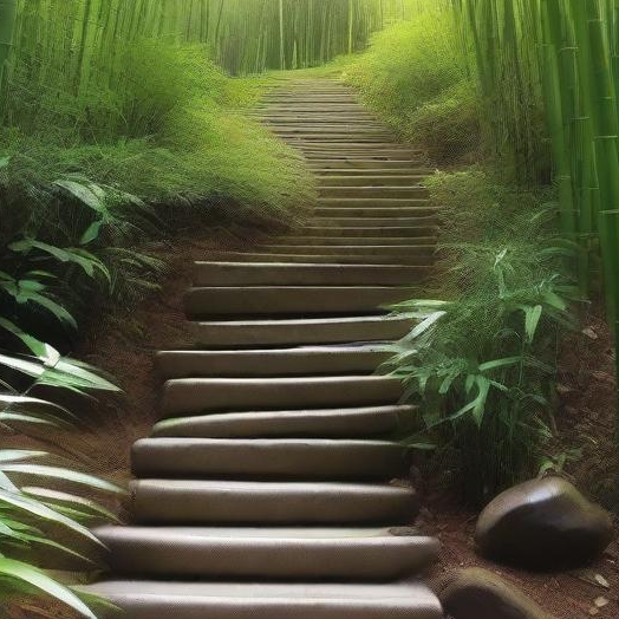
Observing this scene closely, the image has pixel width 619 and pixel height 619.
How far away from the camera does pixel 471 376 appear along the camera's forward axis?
92.9 inches

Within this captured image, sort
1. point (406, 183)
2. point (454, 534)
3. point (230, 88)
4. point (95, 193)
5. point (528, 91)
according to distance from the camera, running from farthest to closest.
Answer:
point (230, 88)
point (406, 183)
point (528, 91)
point (95, 193)
point (454, 534)

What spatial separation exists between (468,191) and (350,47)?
5131mm

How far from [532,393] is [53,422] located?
131 centimetres

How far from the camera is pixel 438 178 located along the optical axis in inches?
165

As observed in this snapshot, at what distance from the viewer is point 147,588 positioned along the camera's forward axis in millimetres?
2147

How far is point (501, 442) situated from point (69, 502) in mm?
1090

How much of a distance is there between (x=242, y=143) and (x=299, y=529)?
225 cm

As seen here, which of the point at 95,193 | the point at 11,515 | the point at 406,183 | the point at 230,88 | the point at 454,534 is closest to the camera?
the point at 11,515

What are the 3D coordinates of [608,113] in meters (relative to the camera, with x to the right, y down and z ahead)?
(0.68, -0.45, 2.18)

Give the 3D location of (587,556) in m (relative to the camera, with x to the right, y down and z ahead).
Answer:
(0.63, 0.56, 2.19)

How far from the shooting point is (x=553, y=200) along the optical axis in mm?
3199

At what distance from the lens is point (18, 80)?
10.3ft

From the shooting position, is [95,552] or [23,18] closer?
[95,552]

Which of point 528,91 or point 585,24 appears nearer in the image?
point 585,24

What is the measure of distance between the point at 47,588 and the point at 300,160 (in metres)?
3.49

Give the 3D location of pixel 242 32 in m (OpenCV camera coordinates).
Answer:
(-0.53, -2.19, 7.31)

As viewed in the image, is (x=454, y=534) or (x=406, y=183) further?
(x=406, y=183)

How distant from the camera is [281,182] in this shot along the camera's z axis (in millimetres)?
4139

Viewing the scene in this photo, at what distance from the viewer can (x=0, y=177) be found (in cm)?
276

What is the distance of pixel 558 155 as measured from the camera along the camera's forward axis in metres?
2.95

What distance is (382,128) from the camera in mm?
5642

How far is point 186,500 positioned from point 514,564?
84 cm
